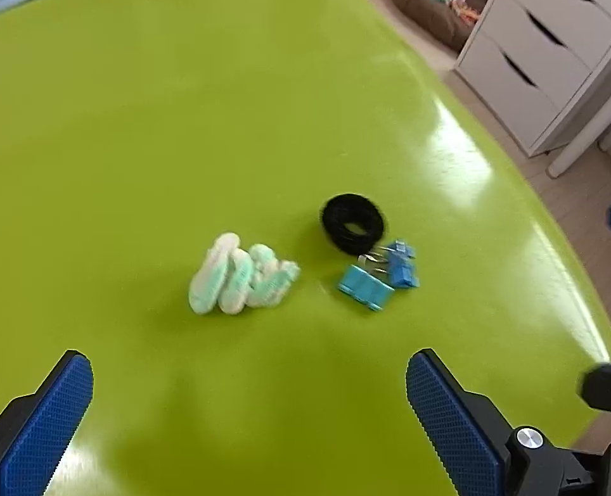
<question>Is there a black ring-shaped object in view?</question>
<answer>Yes, there is.</answer>
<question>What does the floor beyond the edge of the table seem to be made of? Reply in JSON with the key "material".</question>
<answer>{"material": "wood or wood-look laminate"}</answer>
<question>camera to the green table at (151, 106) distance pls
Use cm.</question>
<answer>24cm.</answer>
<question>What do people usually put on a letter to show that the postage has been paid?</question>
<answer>A stamp</answer>
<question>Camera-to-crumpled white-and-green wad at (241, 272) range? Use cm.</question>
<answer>17cm.</answer>
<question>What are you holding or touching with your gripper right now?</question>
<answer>My gripper is open and isn't holding or touching anything.</answer>
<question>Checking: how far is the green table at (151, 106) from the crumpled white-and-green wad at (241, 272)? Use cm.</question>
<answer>15cm.</answer>
